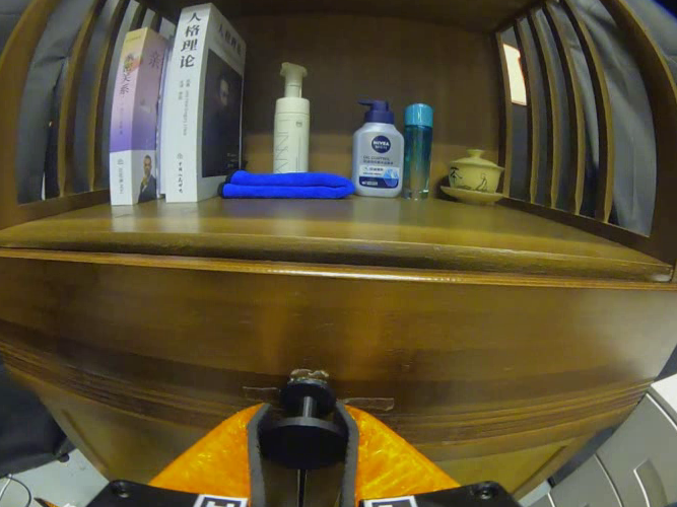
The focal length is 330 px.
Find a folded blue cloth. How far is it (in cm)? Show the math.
Position in the image: (287, 185)
Opposite edges: (223, 184), (352, 186)
Size in pixels = √((352 − 223)² + (186 − 184)²) = 129 px
Actual size ≈ 13.3 cm
Depth = focal length × actual size ÷ size in pixels = 330 × 13.3 ÷ 129 = 34.0 cm
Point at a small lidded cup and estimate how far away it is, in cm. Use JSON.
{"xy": [474, 175], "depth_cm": 37.4}
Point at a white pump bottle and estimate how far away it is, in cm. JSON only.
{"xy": [291, 120], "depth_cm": 35.7}
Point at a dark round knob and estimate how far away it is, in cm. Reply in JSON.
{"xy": [305, 429], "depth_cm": 11.6}
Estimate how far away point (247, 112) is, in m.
0.440
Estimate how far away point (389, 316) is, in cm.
14.4
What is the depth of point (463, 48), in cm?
36.0
